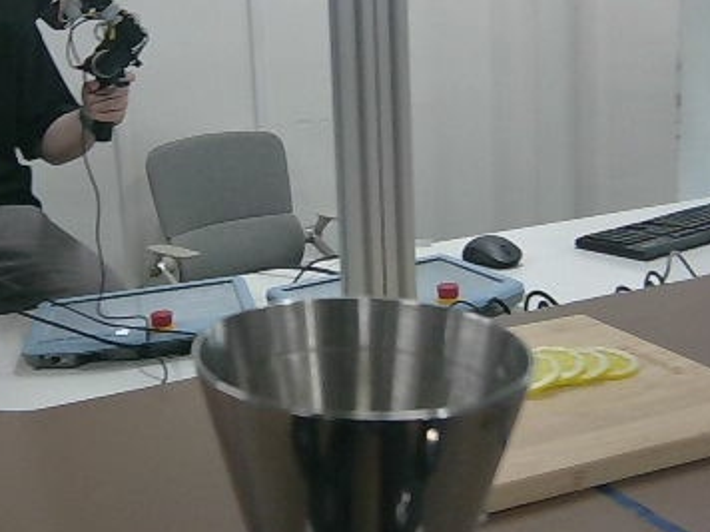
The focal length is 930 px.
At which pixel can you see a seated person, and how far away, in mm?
[0,152], 1644 mm

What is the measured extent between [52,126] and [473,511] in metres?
1.617

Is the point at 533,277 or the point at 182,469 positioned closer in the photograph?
the point at 182,469

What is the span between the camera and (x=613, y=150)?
9.017 ft

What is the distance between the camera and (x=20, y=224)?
61.13 inches

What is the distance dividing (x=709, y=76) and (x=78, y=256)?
1.820 meters

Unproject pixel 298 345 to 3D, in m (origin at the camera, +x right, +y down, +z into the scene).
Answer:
(-0.013, 0.018, 0.214)

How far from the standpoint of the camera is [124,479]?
0.609 meters

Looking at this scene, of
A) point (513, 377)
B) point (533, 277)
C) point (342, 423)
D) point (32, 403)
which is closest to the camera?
point (342, 423)

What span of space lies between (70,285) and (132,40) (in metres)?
0.426

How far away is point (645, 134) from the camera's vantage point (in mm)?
2640

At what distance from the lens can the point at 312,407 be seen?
0.216m

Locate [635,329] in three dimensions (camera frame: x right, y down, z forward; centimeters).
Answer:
(24.6, 5.5, 84.5)

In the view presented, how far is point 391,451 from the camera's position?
0.509 feet

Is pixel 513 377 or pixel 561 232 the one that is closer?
pixel 513 377

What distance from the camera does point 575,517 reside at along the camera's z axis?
54.1 centimetres

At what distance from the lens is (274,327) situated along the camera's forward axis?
0.696 feet

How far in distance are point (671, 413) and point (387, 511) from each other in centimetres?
51.0
